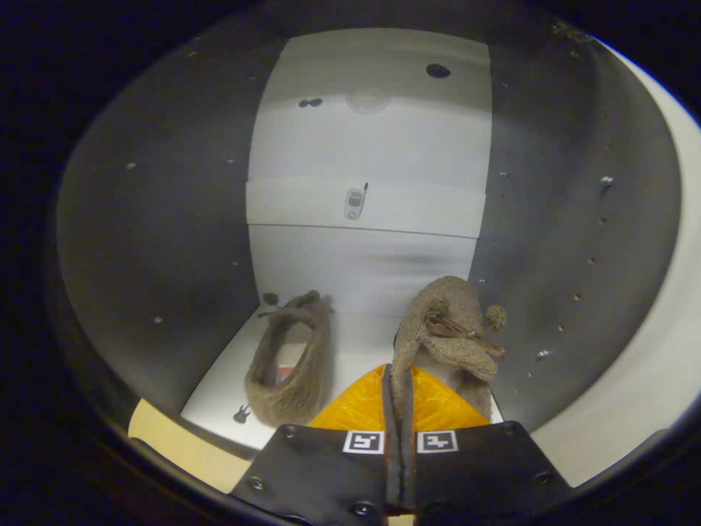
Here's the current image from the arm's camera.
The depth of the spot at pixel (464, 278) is 0.351 m.
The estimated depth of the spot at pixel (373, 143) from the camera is 0.296 m.
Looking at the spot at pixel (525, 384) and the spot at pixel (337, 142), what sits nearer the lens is the spot at pixel (525, 384).
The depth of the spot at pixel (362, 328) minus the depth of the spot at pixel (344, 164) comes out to 0.048 m.
